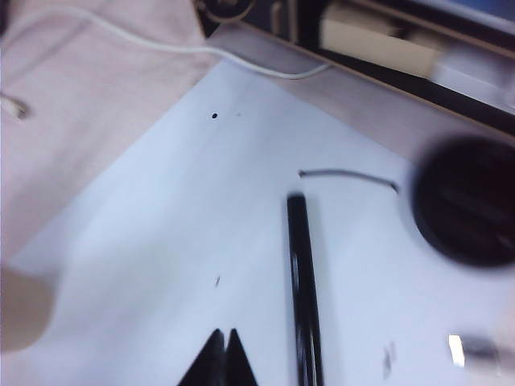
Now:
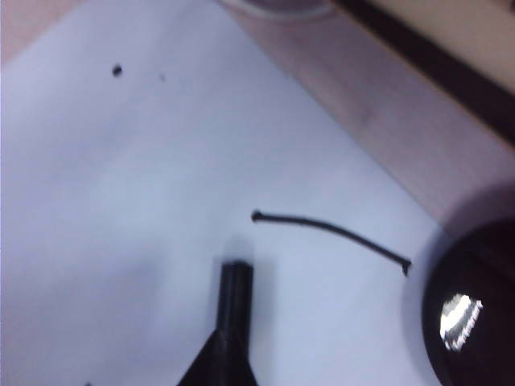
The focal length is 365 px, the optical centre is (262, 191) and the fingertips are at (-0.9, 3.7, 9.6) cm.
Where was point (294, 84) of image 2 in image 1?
[313, 108]
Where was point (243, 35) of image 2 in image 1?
[280, 89]
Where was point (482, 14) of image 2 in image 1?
[386, 40]
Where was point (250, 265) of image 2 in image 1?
[302, 196]
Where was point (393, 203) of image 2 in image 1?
[381, 156]
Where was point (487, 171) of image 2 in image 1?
[430, 129]
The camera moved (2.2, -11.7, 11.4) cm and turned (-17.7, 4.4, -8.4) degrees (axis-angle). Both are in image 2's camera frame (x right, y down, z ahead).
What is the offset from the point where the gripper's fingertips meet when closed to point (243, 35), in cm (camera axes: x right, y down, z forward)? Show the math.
Same point in image 1: (280, 89)
Lens distortion: small
With the camera's turn undone = (280, 89) rotated by (17.7, -4.4, 8.4) degrees = (278, -46)
Shift in y = -46 − 35 = -81 px
Pixels from centre = -46 − 191 = -237 px
Depth = (focal length × move down − pixels from centre × move ahead) ÷ shift = (365 × (-11.7) − (-237) × 11.4) ÷ (-81) = (-4270.5 − (-2701.8)) ÷ (-81) = -1568.7 ÷ (-81) = 19.4 cm
Right of the camera = (x − centre x) × depth ÷ focal length = (243 − 262) × 19.4 ÷ 365 = -1.0 cm
Down from the camera = (y − centre y) × depth ÷ focal length = (35 − 191) × 19.4 ÷ 365 = -8.3 cm
From the fingertips = (right, down, depth) − fingertips = (-1.0, -8.3, 19.4) − (-0.9, 3.7, 9.6) = (-0.1, -12.0, 9.8) cm
Between the fingers? no
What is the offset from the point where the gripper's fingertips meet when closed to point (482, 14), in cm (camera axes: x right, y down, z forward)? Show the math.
Same point in image 1: (386, 40)
Lens distortion: small
With the camera's turn undone = (386, 40) rotated by (17.7, -4.4, 8.4) degrees = (409, -86)
Shift in y = -86 − 14 = -100 px
Pixels from centre = -86 − 191 = -277 px
Depth = (focal length × move down − pixels from centre × move ahead) ÷ shift = (365 × (-11.7) − (-277) × 11.4) ÷ (-100) = (-4270.5 − (-3157.8)) ÷ (-100) = -1112.7 ÷ (-100) = 11.1 cm
Right of the camera = (x − centre x) × depth ÷ focal length = (482 − 262) × 11.1 ÷ 365 = 6.7 cm
Down from the camera = (y − centre y) × depth ÷ focal length = (14 − 191) × 11.1 ÷ 365 = -5.4 cm
From the fingertips = (right, down, depth) − fingertips = (6.7, -5.4, 11.1) − (-0.9, 3.7, 9.6) = (7.6, -9.1, 1.5) cm
Between the fingers? no
